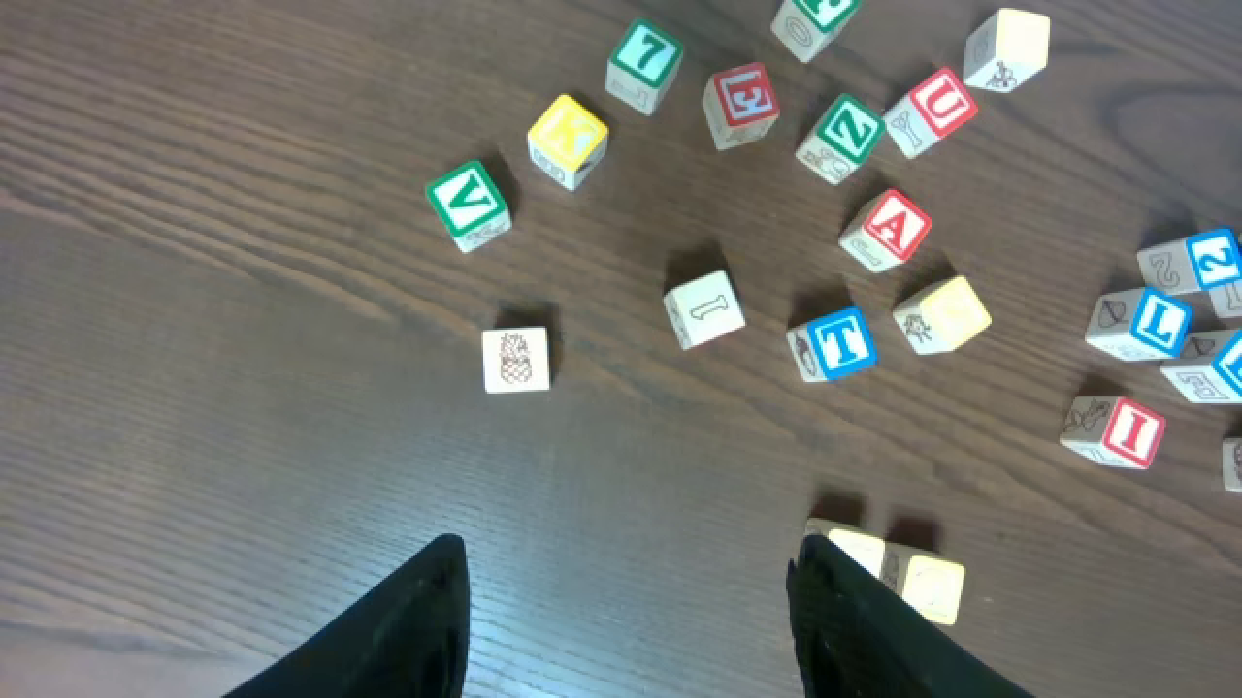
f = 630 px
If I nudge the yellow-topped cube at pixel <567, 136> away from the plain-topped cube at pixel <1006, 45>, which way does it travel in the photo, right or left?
Left.

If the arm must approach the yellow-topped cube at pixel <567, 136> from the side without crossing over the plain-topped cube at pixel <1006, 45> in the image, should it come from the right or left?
Left.

